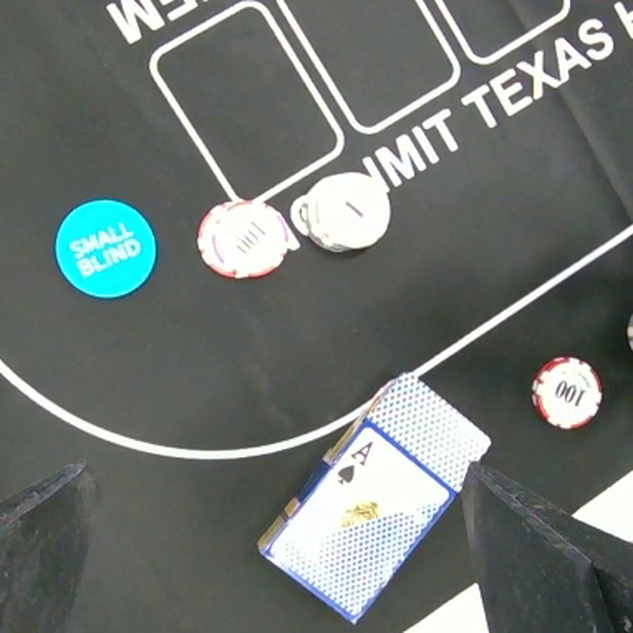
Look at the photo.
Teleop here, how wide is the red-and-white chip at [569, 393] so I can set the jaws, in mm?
About 41 millimeters

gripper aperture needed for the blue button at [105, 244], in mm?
About 51 millimeters

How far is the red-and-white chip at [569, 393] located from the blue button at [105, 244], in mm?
About 269 millimeters

